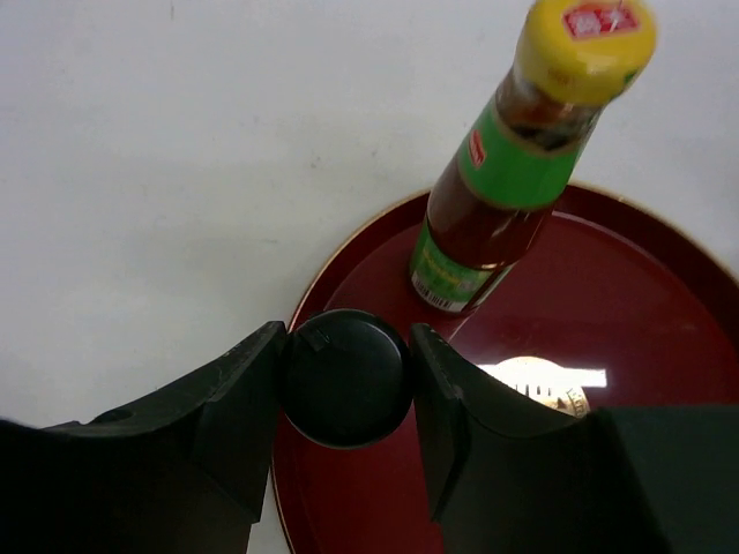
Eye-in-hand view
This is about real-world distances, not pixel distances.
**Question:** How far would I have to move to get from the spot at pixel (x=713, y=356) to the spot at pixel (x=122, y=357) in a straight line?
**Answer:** Approximately 36.8 cm.

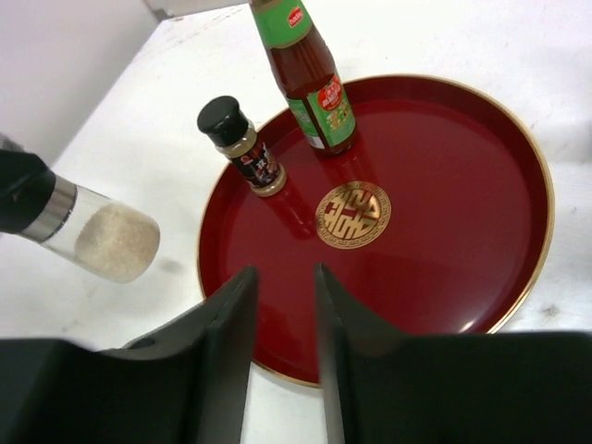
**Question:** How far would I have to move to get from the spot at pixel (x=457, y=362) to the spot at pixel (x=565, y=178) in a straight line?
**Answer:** Approximately 31.4 cm.

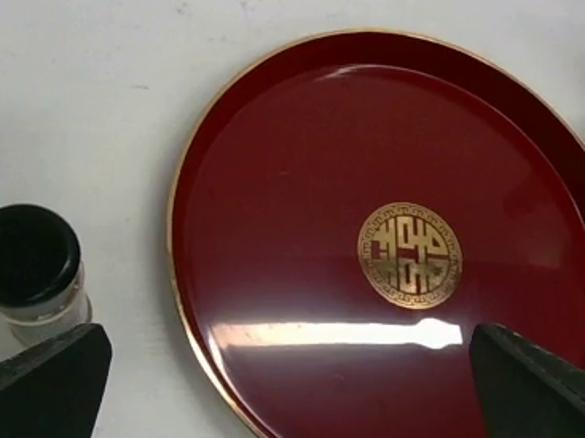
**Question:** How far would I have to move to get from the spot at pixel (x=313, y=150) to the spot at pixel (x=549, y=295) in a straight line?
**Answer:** Approximately 18.2 cm.

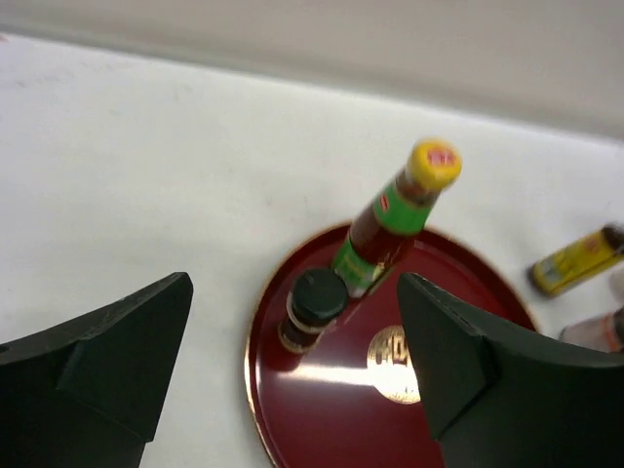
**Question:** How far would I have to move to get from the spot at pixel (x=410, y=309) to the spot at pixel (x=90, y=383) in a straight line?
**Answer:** Approximately 9.7 cm.

